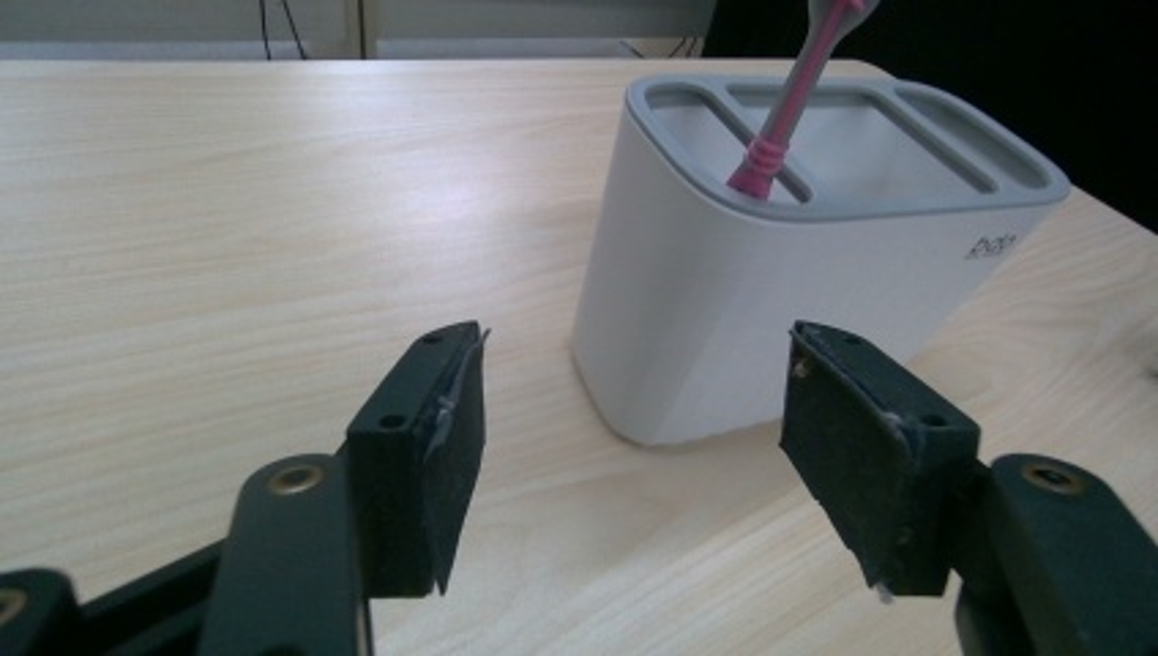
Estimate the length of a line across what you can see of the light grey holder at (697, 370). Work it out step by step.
Actual size: about 13.9 cm
Edges: (592, 259), (996, 266)
Apparent size = sqrt((996 - 592)^2 + (266 - 259)^2) = 404 px
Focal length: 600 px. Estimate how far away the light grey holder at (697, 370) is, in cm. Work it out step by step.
Depth = focal length * actual size / apparent size = 600 * 13.9 / 404 = 20.6 cm
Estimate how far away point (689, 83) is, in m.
0.190
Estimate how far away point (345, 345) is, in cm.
23.0
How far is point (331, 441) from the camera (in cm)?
20.1
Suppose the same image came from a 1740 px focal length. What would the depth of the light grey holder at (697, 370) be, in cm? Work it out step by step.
Depth = focal length * actual size / apparent size = 1740 * 13.9 / 404 = 59.9 cm
